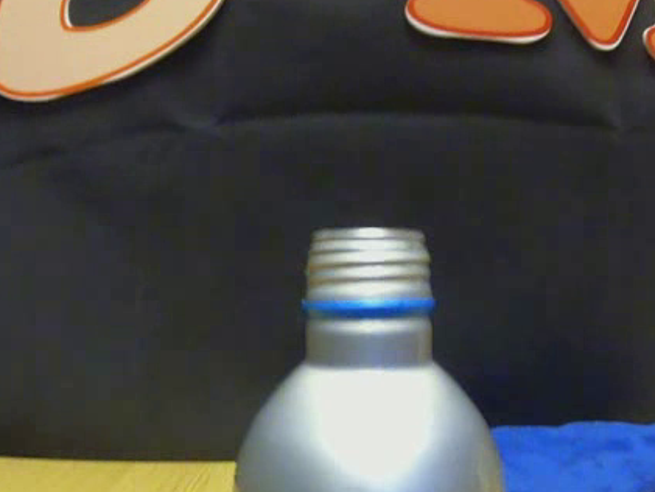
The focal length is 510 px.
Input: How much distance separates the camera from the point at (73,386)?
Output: About 38.0 cm.
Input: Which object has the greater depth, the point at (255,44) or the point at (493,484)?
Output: That would be the point at (255,44).
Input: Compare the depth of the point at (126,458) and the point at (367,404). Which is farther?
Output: The point at (126,458).
